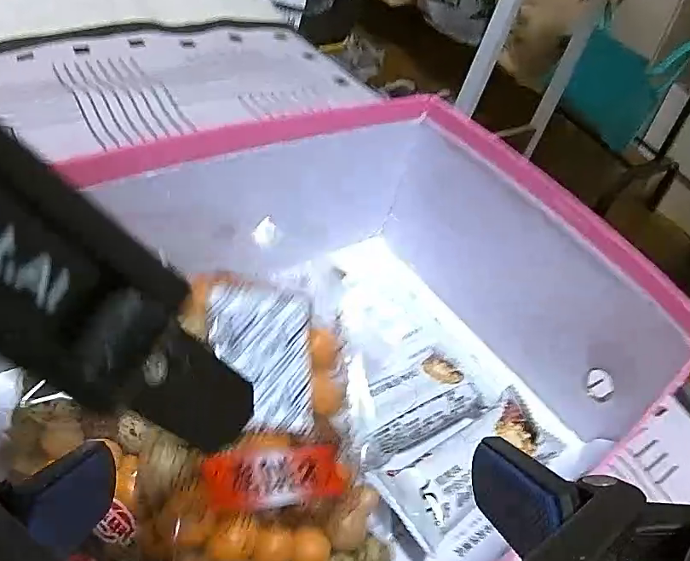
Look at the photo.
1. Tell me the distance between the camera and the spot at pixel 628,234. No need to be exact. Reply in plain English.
The spot at pixel 628,234 sits about 141 centimeters away.
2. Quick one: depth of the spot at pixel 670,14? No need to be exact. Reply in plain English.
Approximately 138 centimeters.
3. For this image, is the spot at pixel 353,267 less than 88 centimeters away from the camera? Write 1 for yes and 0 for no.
1
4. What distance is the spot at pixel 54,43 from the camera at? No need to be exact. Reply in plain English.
50 centimeters from the camera.
